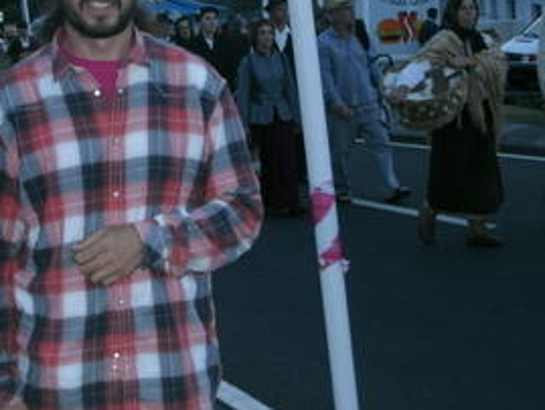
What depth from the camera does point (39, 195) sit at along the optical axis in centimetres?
283

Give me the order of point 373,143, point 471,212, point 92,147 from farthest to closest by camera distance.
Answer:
point 373,143 → point 471,212 → point 92,147

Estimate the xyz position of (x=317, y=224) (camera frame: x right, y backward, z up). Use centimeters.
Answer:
(16, -491, -7)

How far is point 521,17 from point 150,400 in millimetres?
46133

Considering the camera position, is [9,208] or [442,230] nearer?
[9,208]

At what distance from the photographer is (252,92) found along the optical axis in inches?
486

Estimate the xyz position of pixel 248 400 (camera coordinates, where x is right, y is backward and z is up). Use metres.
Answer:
(-0.11, -6.21, -0.89)

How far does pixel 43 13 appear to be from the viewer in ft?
10.3

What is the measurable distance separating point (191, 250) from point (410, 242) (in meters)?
7.41

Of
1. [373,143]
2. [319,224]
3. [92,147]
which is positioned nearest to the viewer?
[92,147]

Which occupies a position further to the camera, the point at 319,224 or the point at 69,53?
the point at 319,224

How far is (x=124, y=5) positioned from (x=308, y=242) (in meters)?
7.73

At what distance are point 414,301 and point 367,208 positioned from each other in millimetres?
3973

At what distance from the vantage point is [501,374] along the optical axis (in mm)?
6549

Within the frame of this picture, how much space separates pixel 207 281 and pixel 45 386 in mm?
428

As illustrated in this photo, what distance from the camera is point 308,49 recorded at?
4.90 metres

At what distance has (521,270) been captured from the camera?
29.1ft

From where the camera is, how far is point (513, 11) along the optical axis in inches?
1909

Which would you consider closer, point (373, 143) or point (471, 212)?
point (471, 212)

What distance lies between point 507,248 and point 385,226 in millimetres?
1525

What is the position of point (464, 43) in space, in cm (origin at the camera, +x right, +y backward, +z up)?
(136, -955, 114)

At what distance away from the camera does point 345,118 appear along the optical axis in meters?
12.5

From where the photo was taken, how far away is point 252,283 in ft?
29.5
